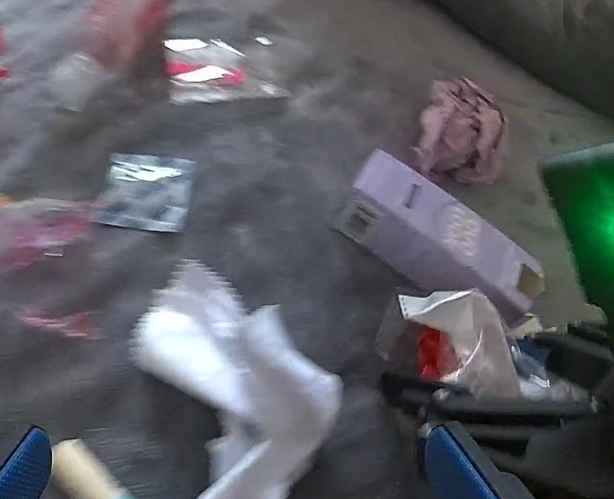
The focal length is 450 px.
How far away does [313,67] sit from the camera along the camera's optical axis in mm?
297

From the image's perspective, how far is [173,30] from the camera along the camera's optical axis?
279mm

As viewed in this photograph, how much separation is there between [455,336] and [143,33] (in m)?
0.245

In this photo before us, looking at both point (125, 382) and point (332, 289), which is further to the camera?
point (332, 289)

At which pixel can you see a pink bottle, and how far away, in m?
(125, 16), 0.227 m

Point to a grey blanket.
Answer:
(304, 30)

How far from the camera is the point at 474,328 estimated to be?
0.170 meters

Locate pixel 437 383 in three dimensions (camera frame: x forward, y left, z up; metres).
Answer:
(0.159, -0.051, -0.049)

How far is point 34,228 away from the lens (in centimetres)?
18.7

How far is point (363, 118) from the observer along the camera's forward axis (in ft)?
0.940

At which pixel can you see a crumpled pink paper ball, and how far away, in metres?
(460,128), 0.249 metres

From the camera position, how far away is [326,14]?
33.7cm

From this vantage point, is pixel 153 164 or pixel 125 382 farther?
pixel 153 164

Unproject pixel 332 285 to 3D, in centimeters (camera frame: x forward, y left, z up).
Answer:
(22.2, -1.3, -1.8)

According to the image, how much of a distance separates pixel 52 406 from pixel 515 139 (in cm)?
36.2

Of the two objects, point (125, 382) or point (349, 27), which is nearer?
point (125, 382)

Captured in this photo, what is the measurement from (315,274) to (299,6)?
24.2cm

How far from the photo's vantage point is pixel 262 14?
313 mm

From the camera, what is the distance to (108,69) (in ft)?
0.758

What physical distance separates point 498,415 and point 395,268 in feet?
0.396

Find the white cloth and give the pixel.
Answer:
[254, 392]

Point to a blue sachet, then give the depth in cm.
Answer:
[149, 192], 21.4 cm
